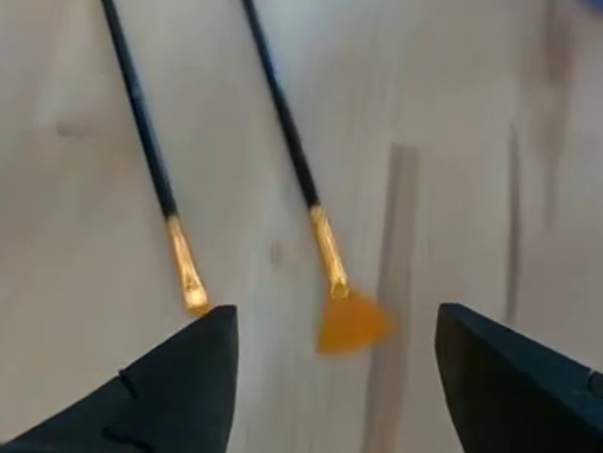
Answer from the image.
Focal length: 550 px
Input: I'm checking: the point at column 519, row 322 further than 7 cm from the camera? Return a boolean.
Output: true
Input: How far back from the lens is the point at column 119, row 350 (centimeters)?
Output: The depth is 17.6 cm.
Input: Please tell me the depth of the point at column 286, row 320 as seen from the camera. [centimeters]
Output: I'd say 18.0 cm.
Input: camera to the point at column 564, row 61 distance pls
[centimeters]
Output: 21.3 cm or so.
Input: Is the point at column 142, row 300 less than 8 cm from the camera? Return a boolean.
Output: false
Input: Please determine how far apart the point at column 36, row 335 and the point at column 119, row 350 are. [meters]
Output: About 0.028 m, straight-line.
